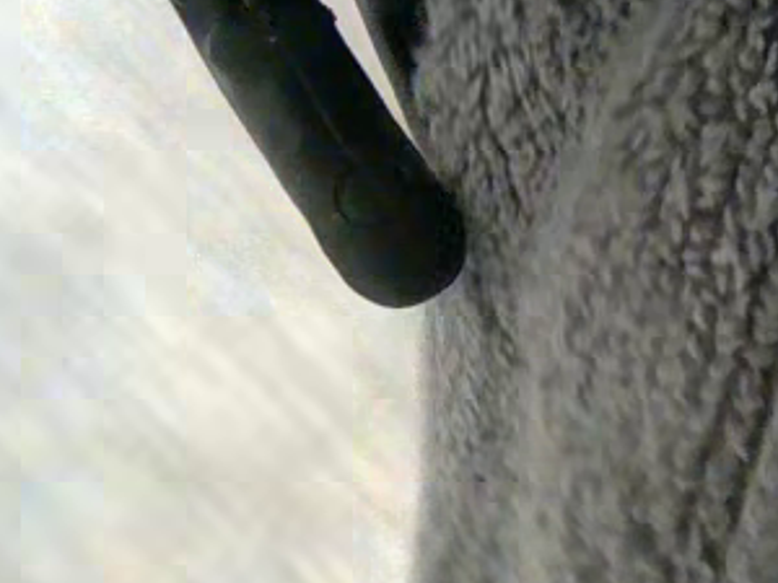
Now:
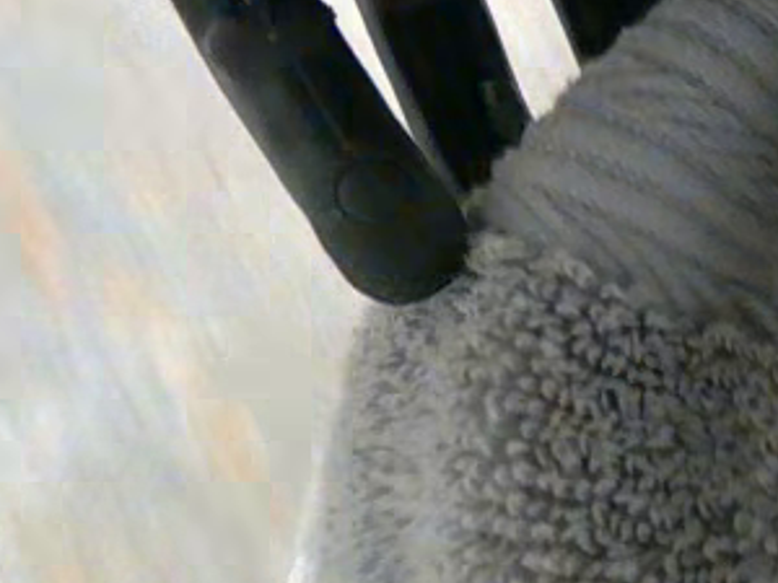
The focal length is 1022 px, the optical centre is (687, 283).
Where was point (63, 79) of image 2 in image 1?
out of view
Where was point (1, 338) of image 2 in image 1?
out of view
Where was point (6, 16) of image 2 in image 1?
out of view
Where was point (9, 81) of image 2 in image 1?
out of view
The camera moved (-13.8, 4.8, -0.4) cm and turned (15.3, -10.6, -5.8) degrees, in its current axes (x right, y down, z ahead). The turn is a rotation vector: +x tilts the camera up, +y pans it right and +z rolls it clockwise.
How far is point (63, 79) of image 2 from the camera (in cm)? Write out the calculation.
Match in image 1: out of view, so can't triangulate
Depth ≈ 53.2 cm
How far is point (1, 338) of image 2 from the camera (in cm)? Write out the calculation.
Match in image 1: out of view, so can't triangulate
Depth ≈ 49.2 cm
